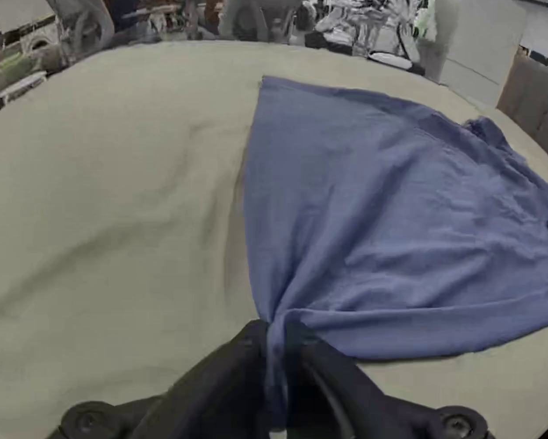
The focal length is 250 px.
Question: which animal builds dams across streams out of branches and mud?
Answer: Beavers build dams out of branches and mud.

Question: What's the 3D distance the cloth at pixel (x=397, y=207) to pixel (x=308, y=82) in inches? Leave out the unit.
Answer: 15

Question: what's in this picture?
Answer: A dark gripper holds the edge of a blue-purple piece of fabric that is spread over a pale beige surface.

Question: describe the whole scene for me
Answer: A blue-purple fabric lies partly spread out on a broad beige surface, with one end bunched up in a black gripper at the bottom of the view. Behind the far edge of the surface there's a cluttered background with cables and assorted equipment. Some pale grey, box-like shapes are visible toward the upper right.

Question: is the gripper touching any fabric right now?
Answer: Yes, the gripper's fingers are pinching a piece of fabric.

